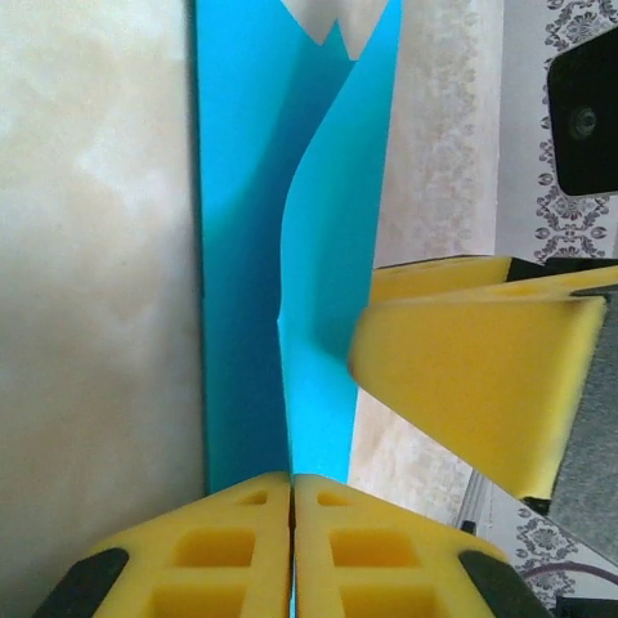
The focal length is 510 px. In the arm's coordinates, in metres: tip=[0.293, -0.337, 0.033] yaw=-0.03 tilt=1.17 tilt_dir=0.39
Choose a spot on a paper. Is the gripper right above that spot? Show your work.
Paper: pixel (331, 259)
Where the gripper would land: (232, 485)
Offset right in the image ≈ 0.017 m
Offset up in the image ≈ 0.045 m
Image right, in the arm's axes = (cos(yaw), sin(yaw)) = (cos(-0.03), sin(-0.03)) = (1.000, -0.030)
Image up, in the arm's axes = (-sin(yaw), cos(yaw)) = (0.030, 1.000)
Move = offset right × image right + offset up × image up = 0.017 × (1.000, -0.030) + 0.045 × (0.030, 1.000) = (0.018, 0.044) m
Goal = tip + move = (0.293, -0.337) + (0.018, 0.044) = (0.311, -0.293) m
Length of the move = √(0.018² + 0.044²) = 0.048 m
Lined up (within 0.02 m)? 0.048 ≥ 0.02, so no
